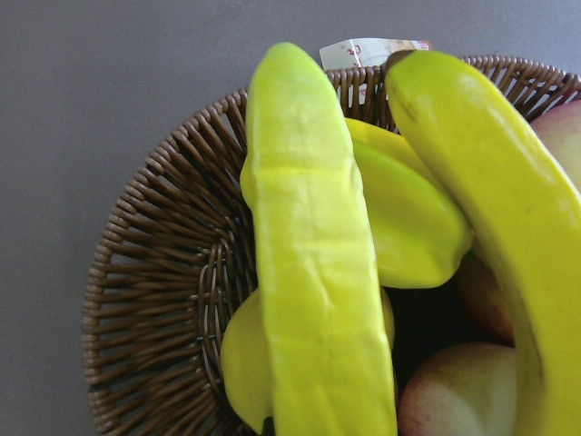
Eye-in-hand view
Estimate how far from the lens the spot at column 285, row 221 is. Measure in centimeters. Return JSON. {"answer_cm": 10.0}
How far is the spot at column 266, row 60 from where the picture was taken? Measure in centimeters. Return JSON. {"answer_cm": 12.2}
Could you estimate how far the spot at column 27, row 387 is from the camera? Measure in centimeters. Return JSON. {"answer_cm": 19.9}
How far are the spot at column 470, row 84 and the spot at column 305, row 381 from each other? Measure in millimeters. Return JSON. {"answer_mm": 85}
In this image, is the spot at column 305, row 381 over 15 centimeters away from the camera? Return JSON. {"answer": false}
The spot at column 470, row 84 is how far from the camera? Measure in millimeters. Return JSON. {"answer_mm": 109}
